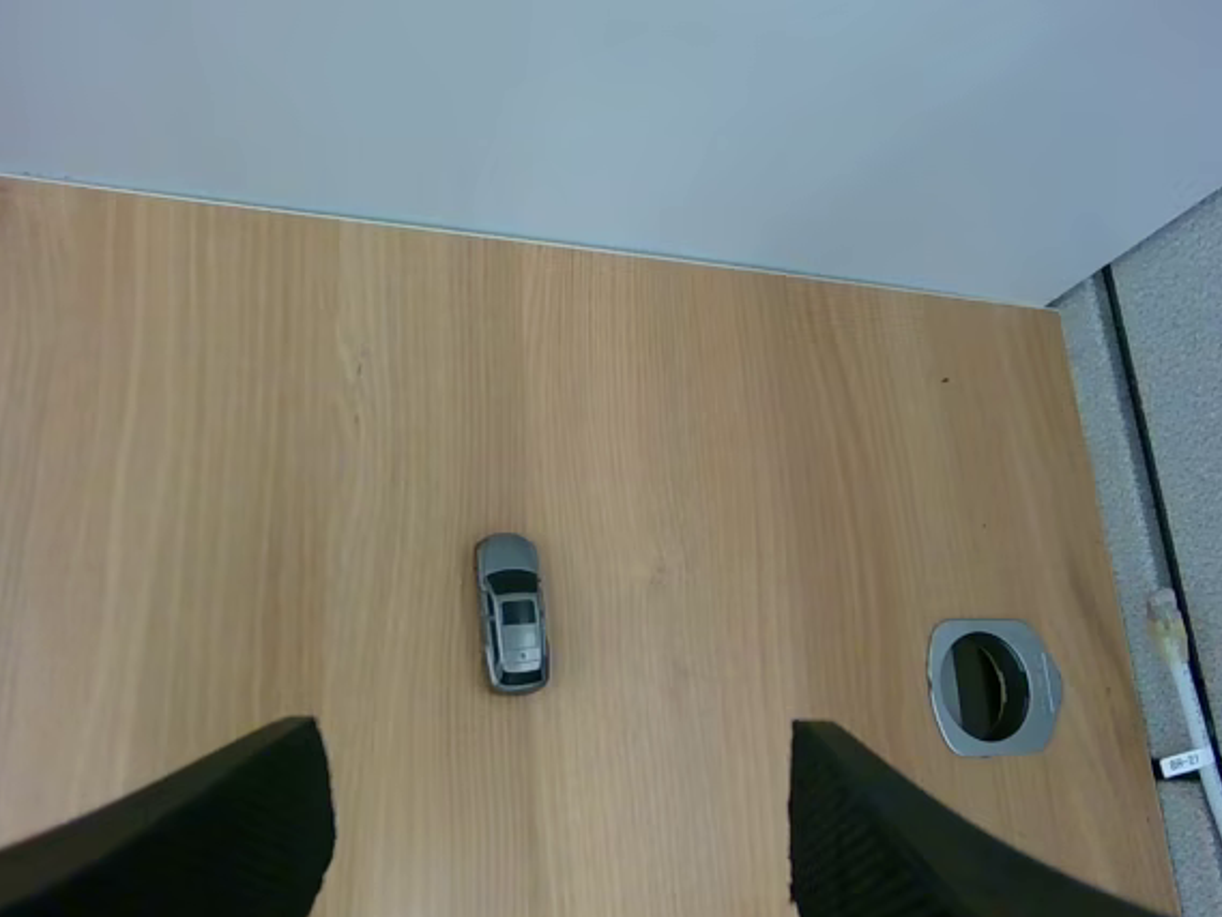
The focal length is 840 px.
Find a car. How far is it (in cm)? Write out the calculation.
Pixel: (507, 559)
Edges: (504, 533), (521, 693)
Size in the image = √((521 − 504)² + (693 − 533)²) = 161 px
Actual size ≈ 6.7 cm
Distance = focal length × actual size / size in the image = 840 × 6.7 / 161 = 35.0 cm
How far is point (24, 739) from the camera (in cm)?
29.4
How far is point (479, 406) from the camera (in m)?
0.38
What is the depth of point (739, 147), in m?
0.36
